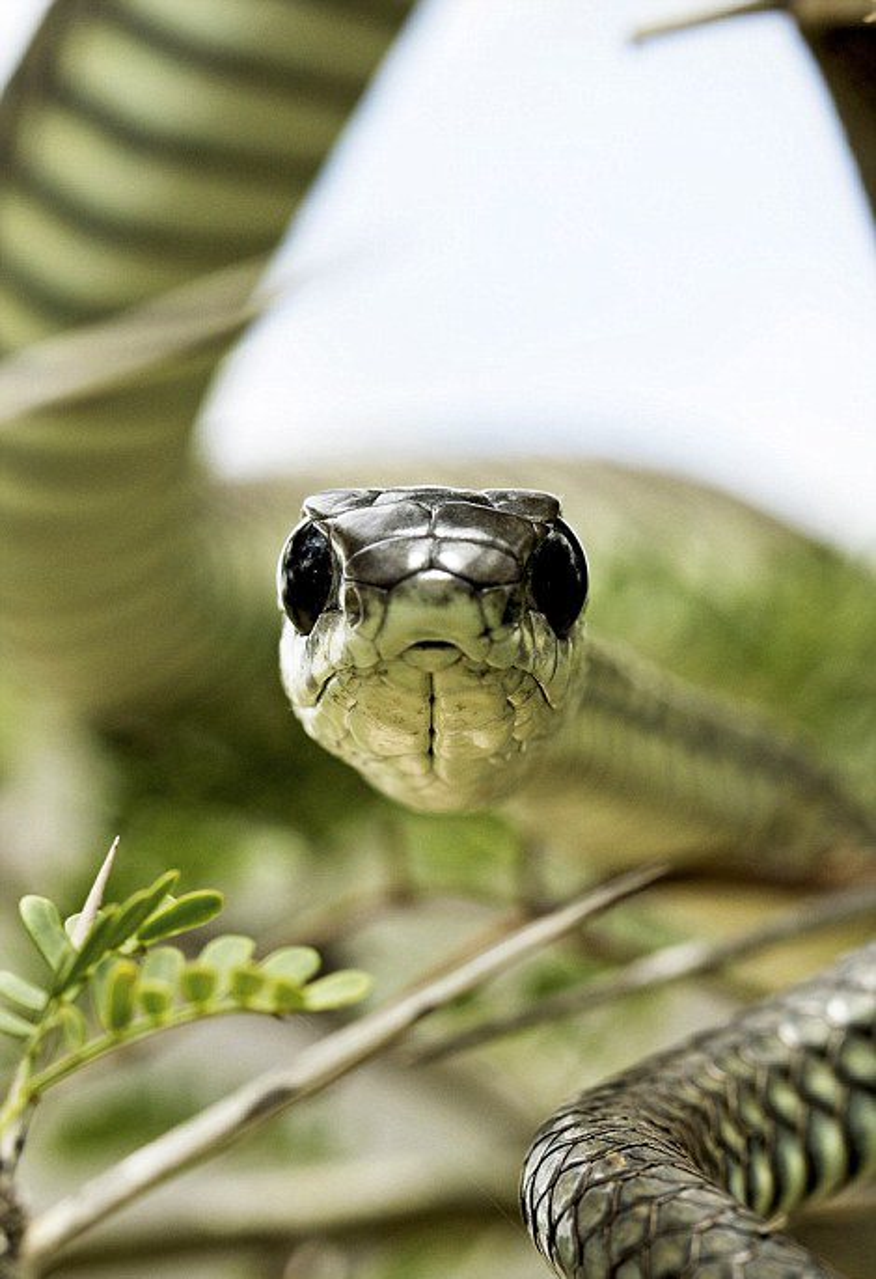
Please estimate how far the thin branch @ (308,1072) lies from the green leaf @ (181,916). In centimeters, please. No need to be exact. around 2 centimeters
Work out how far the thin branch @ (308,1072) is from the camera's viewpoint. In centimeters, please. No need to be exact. around 20 centimeters
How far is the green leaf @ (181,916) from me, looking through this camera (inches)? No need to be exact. around 7 inches
